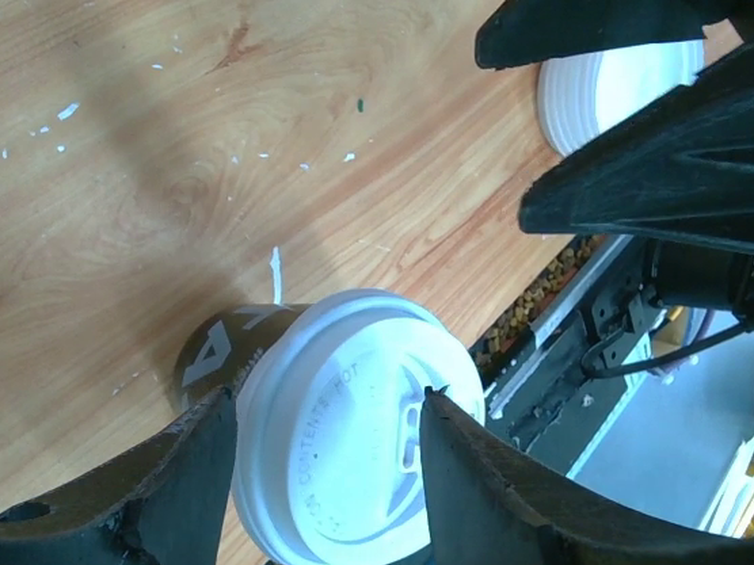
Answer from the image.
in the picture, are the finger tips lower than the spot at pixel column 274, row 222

Yes.

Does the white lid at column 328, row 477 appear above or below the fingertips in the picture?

In the picture, the white lid at column 328, row 477 is below the fingertips.

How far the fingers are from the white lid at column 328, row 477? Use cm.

I estimate 2.7 cm.

